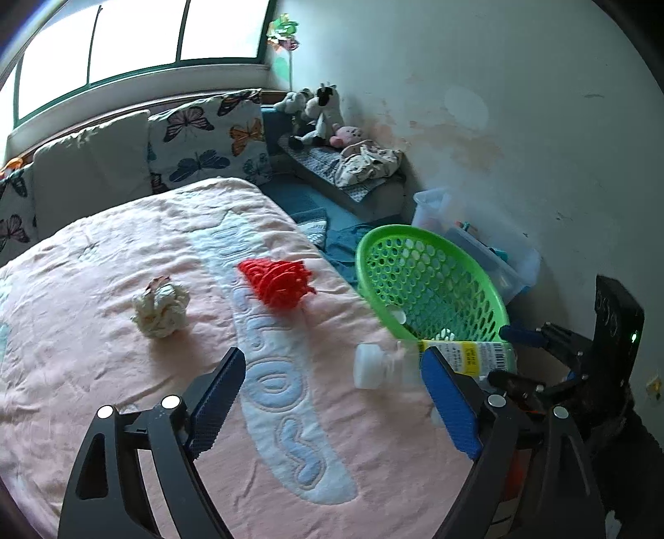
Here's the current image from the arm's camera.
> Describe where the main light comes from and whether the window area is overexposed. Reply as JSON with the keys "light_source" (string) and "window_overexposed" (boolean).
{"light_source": "window at the upper left", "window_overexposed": true}
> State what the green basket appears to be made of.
Plastic
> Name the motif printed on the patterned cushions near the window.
Butterflies
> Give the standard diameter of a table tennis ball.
40 mm
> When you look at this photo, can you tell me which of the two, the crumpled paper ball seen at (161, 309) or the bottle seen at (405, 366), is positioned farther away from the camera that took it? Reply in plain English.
In terms of distance to the camera, between the crumpled paper ball seen at (161, 309) and the bottle seen at (405, 366) the larger belongs to the bottle.
